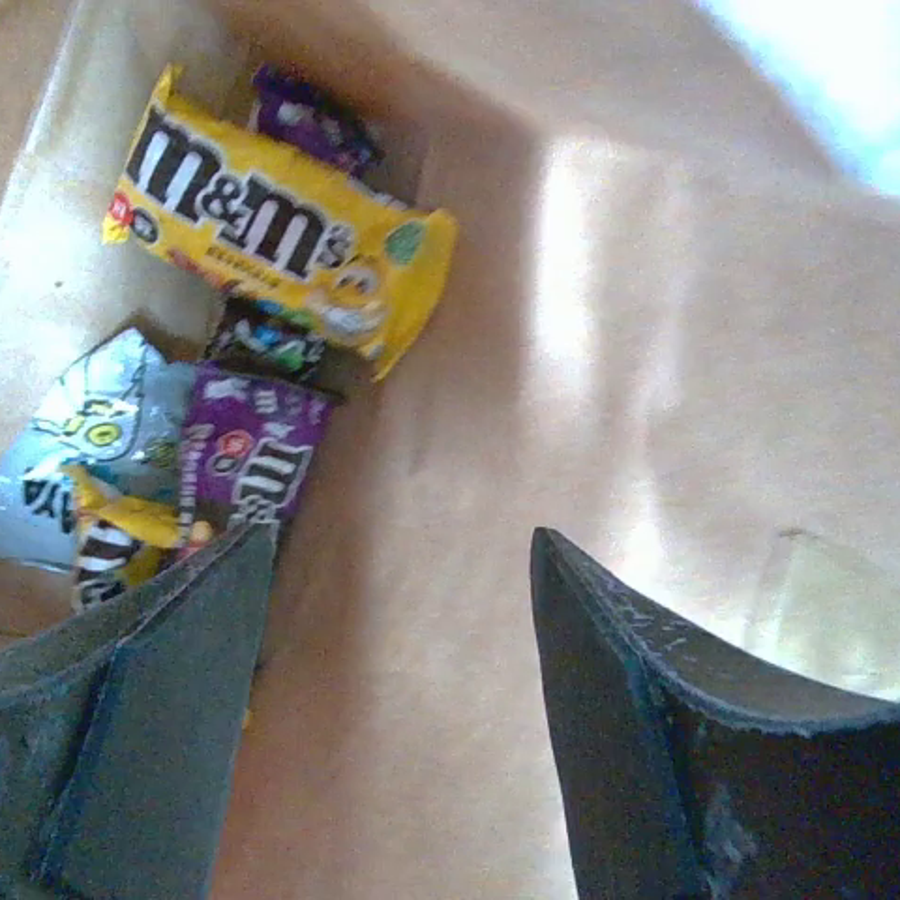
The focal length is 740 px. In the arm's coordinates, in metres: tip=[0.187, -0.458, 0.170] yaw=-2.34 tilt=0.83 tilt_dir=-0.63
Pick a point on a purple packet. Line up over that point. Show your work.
Purple packet: pixel (255, 426)
Going straight down, the gripper lands at: (495, 482)
Gap right in the picture: about -0.085 m
Gap up in the picture: about 0.023 m
Picture right, in the arm's axes = (cos(yaw), sin(yaw)) = (cos(-2.34), sin(-2.34)) = (-0.696, -0.718)
Picture up, in the arm's axes = (-sin(yaw), cos(yaw)) = (0.718, -0.696)
Move = gap right * picture right + gap up * picture up = -0.085 * (-0.696, -0.718) + 0.023 * (0.718, -0.696) = (0.076, 0.045) m
New position = tip + move = (0.187, -0.458) + (0.076, 0.045) = (0.263, -0.413) m
Length of the move = sqrt(0.076^2 + 0.045^2) = 0.088 m
Lined up before the move (within 0.02 m)? 0.088 >= 0.02, so no
